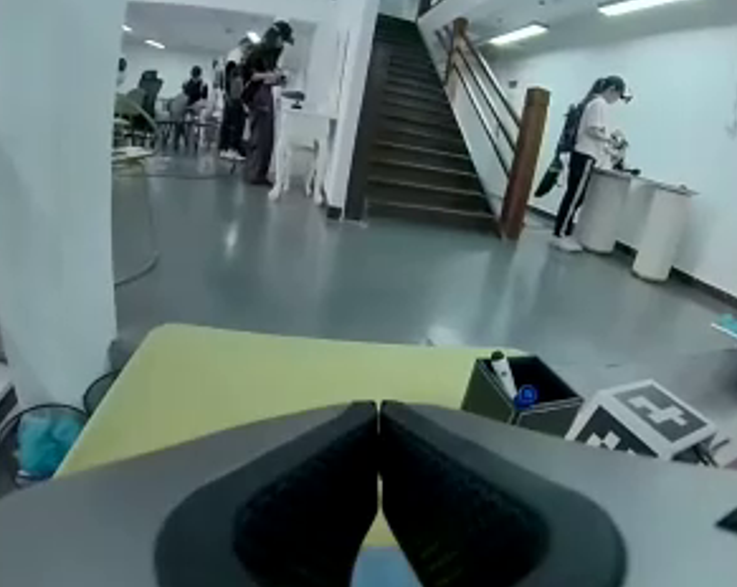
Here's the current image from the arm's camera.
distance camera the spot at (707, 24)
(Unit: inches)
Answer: 78 inches
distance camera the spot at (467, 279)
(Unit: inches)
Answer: 83 inches
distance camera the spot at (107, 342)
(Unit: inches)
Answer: 40 inches
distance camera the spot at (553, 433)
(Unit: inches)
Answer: 15 inches
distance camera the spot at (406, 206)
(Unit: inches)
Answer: 113 inches
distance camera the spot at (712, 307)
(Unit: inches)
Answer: 85 inches
